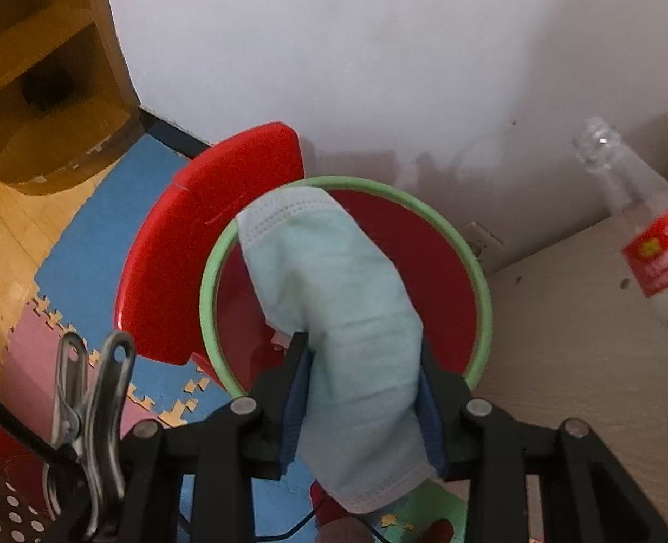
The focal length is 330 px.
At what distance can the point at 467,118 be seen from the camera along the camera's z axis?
1.008 feet

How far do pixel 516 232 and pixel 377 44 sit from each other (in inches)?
12.30

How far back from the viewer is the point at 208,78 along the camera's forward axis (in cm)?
44.4

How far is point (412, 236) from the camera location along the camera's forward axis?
1.017 feet

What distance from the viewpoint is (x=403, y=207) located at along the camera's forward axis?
28.3 centimetres

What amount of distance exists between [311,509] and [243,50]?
869mm

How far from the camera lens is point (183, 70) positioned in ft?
1.48

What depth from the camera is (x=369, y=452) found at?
0.09 meters

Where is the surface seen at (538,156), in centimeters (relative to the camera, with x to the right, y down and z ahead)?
(22.1, -12.3, 29.4)

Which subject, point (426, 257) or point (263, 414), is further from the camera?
point (426, 257)

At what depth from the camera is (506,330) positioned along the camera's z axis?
387 mm

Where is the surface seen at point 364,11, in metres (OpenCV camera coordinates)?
(0.026, -0.251, 0.248)

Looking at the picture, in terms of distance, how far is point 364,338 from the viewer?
0.10m

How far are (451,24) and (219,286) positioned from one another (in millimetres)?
308

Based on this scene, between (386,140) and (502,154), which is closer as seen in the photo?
(502,154)

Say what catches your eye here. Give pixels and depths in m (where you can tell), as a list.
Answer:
- bottle (659, 246)
- pale blue face mask (339, 301): 0.101 m

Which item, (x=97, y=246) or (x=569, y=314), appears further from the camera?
(x=97, y=246)

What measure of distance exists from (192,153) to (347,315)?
0.76 meters
